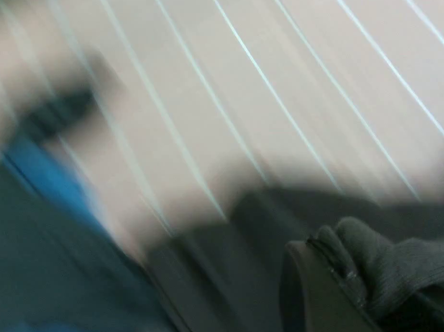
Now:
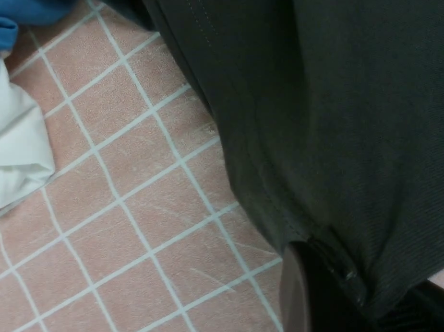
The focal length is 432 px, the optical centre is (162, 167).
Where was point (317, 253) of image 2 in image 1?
on the gripper
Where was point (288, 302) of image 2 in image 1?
on the gripper
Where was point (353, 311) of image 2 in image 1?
on the gripper
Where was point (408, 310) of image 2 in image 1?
on the gripper
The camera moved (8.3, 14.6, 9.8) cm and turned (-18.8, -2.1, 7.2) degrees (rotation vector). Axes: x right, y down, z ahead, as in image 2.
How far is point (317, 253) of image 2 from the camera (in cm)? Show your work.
Match in image 1: it moves with the camera, so can't triangulate
Depth: about 10.7 cm
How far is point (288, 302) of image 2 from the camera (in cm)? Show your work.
Match in image 1: it moves with the camera, so can't triangulate
Depth: about 11.1 cm
